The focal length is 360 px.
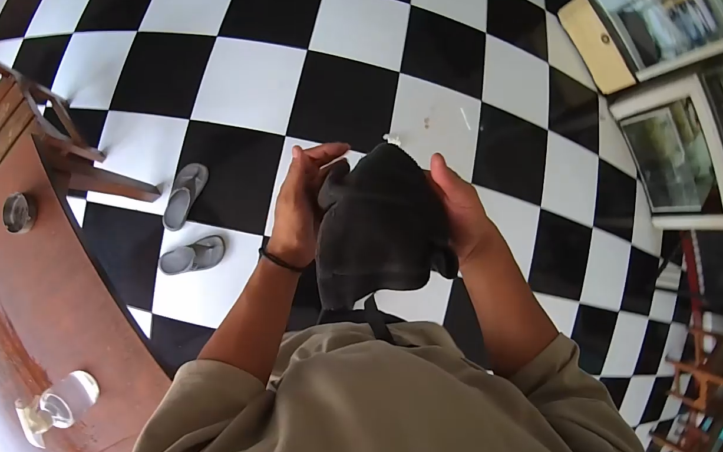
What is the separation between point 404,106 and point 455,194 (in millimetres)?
1241

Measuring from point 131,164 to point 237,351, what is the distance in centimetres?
125.7

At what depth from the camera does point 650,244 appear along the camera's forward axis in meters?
1.856

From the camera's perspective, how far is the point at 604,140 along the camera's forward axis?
1.721 m

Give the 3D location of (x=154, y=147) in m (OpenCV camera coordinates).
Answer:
(-0.819, -0.332, 1.265)

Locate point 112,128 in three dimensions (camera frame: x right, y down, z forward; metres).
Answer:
(-1.033, -0.437, 1.235)

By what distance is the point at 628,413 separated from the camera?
1790 millimetres

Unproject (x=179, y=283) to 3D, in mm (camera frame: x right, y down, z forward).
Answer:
(-694, 214, 1258)

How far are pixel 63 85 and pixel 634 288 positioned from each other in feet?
10.941

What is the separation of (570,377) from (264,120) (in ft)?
4.329

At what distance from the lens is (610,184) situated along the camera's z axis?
1.736m

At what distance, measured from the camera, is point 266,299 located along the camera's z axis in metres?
0.375

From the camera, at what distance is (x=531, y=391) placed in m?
0.312

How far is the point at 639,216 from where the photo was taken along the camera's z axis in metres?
1.804

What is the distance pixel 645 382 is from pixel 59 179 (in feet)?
10.586

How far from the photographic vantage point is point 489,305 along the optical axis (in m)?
0.364

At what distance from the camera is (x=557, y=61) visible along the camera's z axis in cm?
166.4
